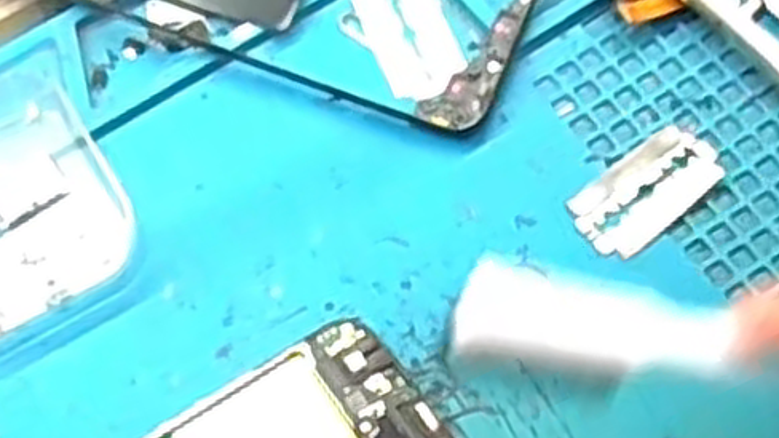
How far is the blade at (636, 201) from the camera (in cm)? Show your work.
Endpoints: (587, 241), (709, 143)
Physical size: about 4.2 cm
Size in the image = sqrt((709 - 587)^2 + (241 - 143)^2) = 156 px
Focal length: about 1100 px
Distance from the camera = focal length * physical size / size in the image = 1100 * 4.2 / 156 = 29.6 cm
